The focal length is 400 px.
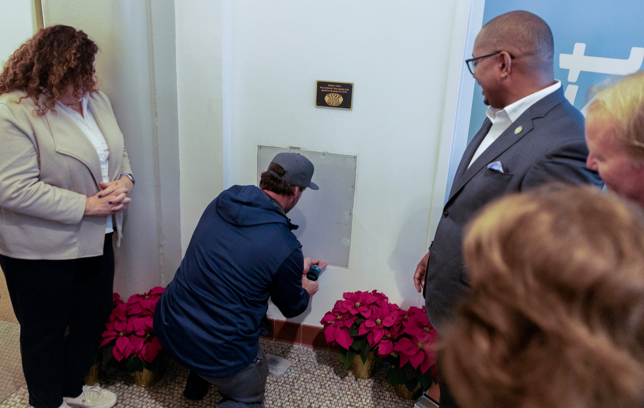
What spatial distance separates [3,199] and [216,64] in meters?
1.04

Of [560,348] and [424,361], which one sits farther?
[424,361]

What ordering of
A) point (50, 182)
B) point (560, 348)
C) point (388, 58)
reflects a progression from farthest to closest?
point (388, 58), point (50, 182), point (560, 348)

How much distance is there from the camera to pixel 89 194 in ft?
5.21

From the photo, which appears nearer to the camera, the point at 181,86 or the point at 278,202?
the point at 278,202

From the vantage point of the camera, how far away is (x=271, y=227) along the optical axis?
4.88 feet

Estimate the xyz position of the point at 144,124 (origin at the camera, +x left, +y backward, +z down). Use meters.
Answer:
(0.83, -1.88, -0.37)

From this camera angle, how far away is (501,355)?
1.34 feet

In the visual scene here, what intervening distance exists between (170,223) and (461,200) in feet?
4.99

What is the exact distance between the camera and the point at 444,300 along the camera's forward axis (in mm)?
1366

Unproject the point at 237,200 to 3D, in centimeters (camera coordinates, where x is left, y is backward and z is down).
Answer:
(32, -152, -1)

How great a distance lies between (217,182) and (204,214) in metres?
0.48

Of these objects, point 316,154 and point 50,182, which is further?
point 316,154

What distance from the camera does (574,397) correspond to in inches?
14.8

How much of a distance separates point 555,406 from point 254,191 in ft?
4.21

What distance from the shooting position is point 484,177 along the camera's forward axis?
1257 mm

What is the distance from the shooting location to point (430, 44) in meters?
1.77

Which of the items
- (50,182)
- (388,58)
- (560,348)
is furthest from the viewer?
(388,58)

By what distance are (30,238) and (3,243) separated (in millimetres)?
88

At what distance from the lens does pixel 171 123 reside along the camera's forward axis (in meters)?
2.03

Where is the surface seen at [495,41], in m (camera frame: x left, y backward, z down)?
(-0.56, -1.30, -0.52)

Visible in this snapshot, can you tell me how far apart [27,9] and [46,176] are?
992 millimetres

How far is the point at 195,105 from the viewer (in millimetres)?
2014
